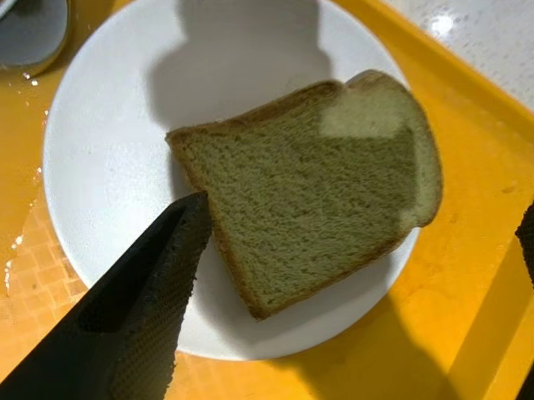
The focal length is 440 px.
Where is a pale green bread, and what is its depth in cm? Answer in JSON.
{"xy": [308, 194], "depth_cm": 21.0}
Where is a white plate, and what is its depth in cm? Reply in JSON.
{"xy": [103, 161], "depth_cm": 20.3}
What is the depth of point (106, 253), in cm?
20.7
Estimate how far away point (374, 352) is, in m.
0.279
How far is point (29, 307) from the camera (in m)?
0.213
